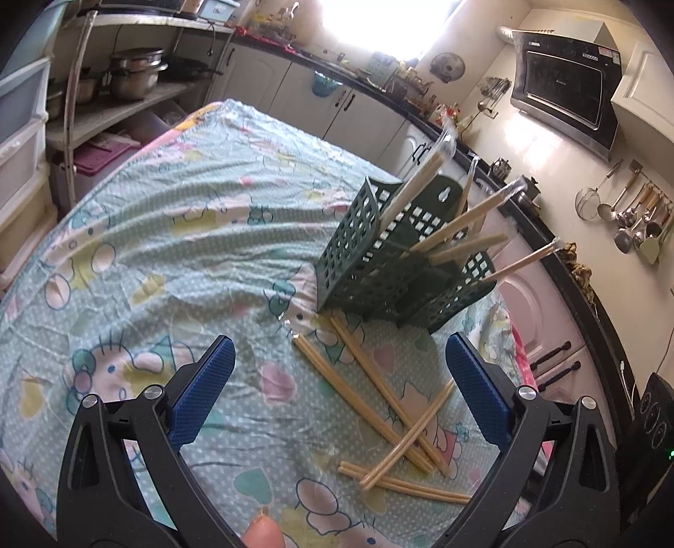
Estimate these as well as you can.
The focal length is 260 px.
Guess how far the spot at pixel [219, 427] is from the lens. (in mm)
Close to 142 mm.
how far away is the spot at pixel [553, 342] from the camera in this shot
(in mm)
About 444 mm.
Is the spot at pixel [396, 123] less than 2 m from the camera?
yes
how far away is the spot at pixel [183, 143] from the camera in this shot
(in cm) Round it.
That's 33 cm.
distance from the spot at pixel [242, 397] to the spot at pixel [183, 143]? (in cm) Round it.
Looks like 38 cm.
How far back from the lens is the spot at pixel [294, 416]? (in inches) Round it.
Approximately 7 in.
